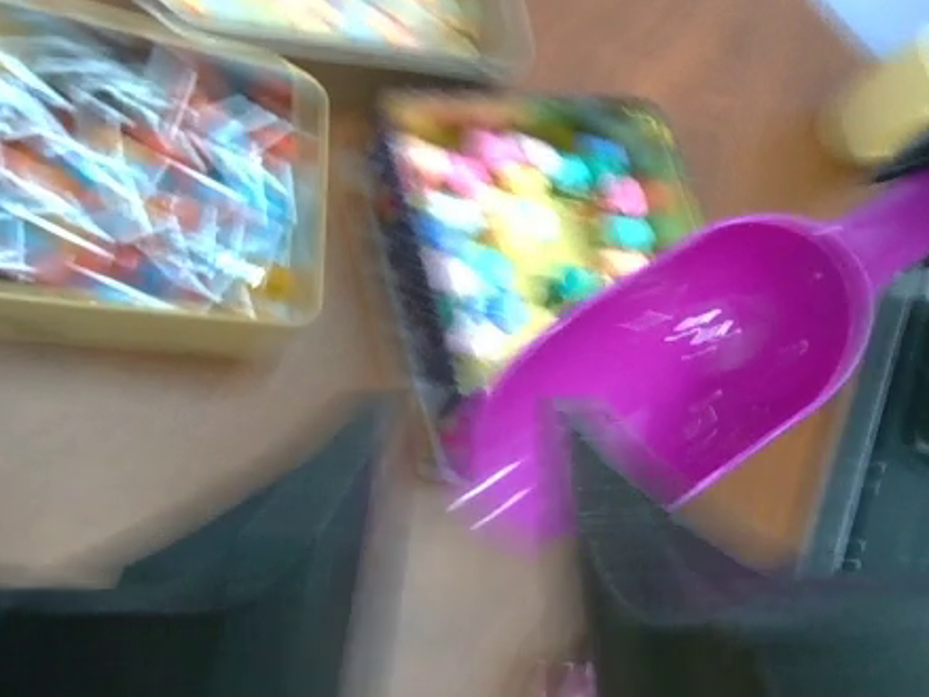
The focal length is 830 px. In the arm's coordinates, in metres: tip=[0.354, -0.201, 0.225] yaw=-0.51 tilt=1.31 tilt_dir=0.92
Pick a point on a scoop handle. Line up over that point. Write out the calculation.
Scoop handle: at (923, 212)
Going straight down, the gripper lands at: (218, 540)
Error right in the picture ≈ 0.135 m
Error up in the picture ≈ 0.073 m
Picture right, in the arm's axes = (cos(yaw), sin(yaw)) = (cos(-0.51), sin(-0.51)) = (0.873, -0.488)
Picture up, in the arm's axes = (-sin(yaw), cos(yaw)) = (0.488, 0.873)
Move = error right * picture right + error up * picture up = 0.135 * (0.873, -0.488) + 0.073 * (0.488, 0.873) = (0.153, -0.002) m
New position = tip + move = (0.354, -0.201) + (0.153, -0.002) = (0.507, -0.203) m
Length of the move = sqrt(0.153^2 + (-0.002)^2) = 0.153 m
Lined up before moving (within 0.02 m)? 0.153 >= 0.02, so no
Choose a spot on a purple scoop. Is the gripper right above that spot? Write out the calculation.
Purple scoop: at (718, 346)
Going straight down, the gripper lands at: (218, 540)
Error right in the picture ≈ 0.085 m
Error up in the picture ≈ 0.035 m
Picture right, in the arm's axes = (cos(yaw), sin(yaw)) = (cos(-0.51), sin(-0.51)) = (0.873, -0.488)
Picture up, in the arm's axes = (-sin(yaw), cos(yaw)) = (0.488, 0.873)
Move = error right * picture right + error up * picture up = 0.085 * (0.873, -0.488) + 0.035 * (0.488, 0.873) = (0.091, -0.011) m
New position = tip + move = (0.354, -0.201) + (0.091, -0.011) = (0.445, -0.212) m
Length of the move = sqrt(0.091^2 + (-0.011)^2) = 0.092 m
Lined up (within 0.02 m)? 0.092 >= 0.02, so no
